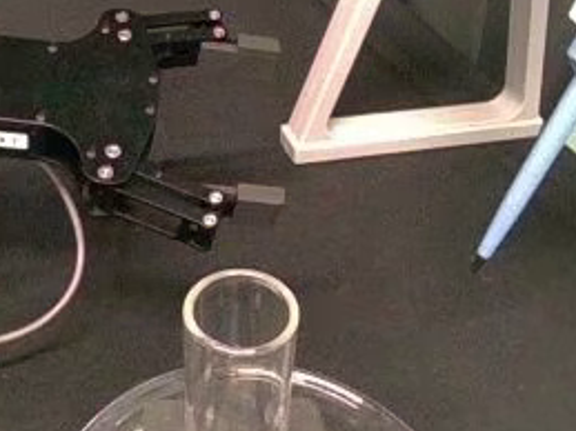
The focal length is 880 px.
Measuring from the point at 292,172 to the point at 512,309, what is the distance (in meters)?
0.142

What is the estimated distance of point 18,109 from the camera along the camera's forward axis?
326 millimetres

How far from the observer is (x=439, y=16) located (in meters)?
0.880

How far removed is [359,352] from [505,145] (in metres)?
0.208

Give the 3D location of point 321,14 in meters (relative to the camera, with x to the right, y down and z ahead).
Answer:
(0.025, -0.156, 0.678)

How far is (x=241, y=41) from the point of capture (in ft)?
1.256

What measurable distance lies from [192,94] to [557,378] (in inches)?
10.91

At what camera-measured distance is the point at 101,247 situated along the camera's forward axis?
1.429 ft

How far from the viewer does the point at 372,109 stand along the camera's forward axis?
0.577 m

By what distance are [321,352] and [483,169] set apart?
0.186 meters

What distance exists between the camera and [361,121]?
21.45 inches

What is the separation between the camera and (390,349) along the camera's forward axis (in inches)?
16.59

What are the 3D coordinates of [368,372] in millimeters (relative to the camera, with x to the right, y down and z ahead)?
(35, 70, 408)

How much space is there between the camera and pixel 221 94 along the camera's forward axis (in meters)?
0.568

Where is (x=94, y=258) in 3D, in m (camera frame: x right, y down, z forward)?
(-0.096, 0.021, 0.428)

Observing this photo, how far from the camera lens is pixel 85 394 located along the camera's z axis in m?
0.365

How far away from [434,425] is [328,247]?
11.4 cm
